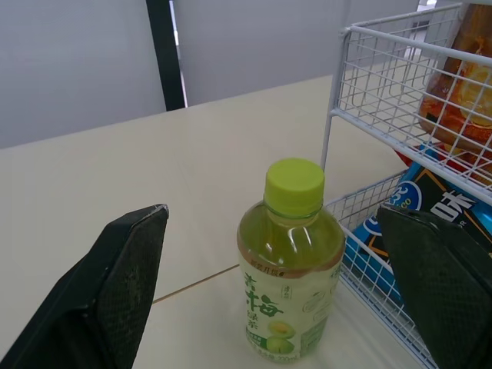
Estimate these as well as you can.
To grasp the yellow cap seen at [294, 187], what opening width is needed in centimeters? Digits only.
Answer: 2.8
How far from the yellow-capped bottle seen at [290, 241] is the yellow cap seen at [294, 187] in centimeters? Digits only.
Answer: 3.2
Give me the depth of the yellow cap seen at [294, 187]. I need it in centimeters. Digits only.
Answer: 14.3
